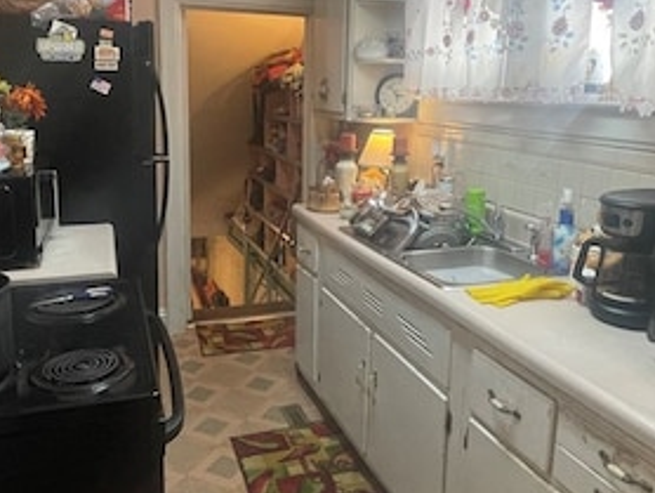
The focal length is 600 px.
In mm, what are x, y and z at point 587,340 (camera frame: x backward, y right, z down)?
(-1326, 561, 195)

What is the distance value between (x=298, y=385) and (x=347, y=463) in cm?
66

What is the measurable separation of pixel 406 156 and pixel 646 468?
201cm

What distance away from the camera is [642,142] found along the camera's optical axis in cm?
167

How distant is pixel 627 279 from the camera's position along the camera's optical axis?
1.39 m

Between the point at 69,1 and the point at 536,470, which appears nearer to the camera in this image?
the point at 536,470

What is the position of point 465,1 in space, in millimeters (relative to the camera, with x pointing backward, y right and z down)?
(-2159, 509, -916)

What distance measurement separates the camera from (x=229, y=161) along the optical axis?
18.6ft

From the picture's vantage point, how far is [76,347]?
1.15 metres

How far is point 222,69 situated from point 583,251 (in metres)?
4.33

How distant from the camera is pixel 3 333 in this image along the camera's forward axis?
99cm

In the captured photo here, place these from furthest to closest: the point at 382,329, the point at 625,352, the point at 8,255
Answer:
1. the point at 382,329
2. the point at 8,255
3. the point at 625,352

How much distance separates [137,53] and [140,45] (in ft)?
0.09

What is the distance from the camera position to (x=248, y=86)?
5.36 meters

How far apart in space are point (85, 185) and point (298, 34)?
3.30m

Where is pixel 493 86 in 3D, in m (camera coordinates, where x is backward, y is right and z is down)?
(-2.06, 0.58, -0.57)

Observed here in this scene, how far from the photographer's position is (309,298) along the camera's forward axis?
269 cm

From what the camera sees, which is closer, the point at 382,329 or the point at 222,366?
the point at 382,329

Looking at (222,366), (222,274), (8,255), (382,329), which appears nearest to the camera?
(8,255)

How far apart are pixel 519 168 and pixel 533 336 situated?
0.96m

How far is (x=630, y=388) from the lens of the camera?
1128 mm

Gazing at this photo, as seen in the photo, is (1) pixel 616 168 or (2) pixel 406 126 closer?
(1) pixel 616 168

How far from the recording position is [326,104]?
3061 millimetres
